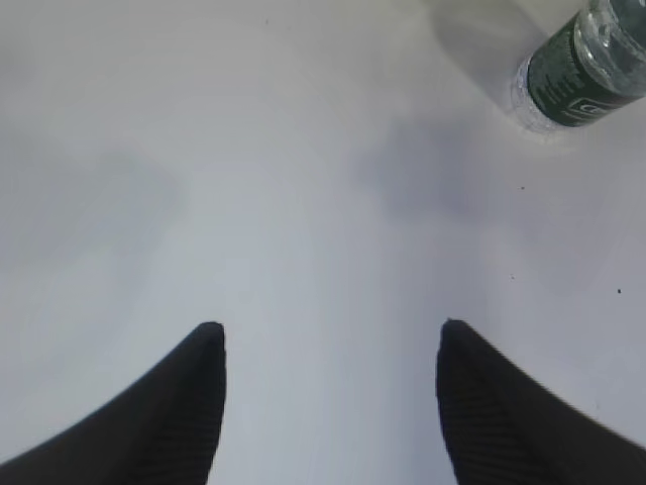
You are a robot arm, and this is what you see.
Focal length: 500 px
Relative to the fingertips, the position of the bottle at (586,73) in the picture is higher.
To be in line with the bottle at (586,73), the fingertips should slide 135 mm to the right.
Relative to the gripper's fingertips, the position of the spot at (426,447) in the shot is lower.
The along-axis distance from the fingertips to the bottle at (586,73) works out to 174 mm.
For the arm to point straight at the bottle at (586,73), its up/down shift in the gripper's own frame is 53 mm up.
